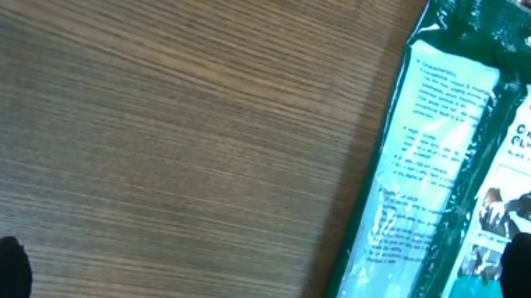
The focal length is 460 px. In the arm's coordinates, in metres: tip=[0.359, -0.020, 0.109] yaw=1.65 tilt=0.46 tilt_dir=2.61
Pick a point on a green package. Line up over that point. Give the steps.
Green package: at (503, 72)
Spot straight below the gripper: (190, 150)
Error right in the picture ≈ 0.166 m
Error up in the picture ≈ 0.038 m
Picture right, in the arm's axes = (cos(yaw), sin(yaw)) = (cos(1.65), sin(1.65)) = (-0.079, 0.997)
Picture up, in the arm's axes = (-sin(yaw), cos(yaw)) = (-0.997, -0.079)
Move = error right × picture right + error up × picture up = 0.166 × (-0.079, 0.997) + 0.038 × (-0.997, -0.079) = (-0.051, 0.163) m
New position = tip + move = (0.359, -0.020) + (-0.051, 0.163) = (0.308, 0.143) m
Distance to move = √((-0.051)² + 0.163²) = 0.171 m
Lined up to begin with (within 0.02 m)? 0.171 ≥ 0.02, so no
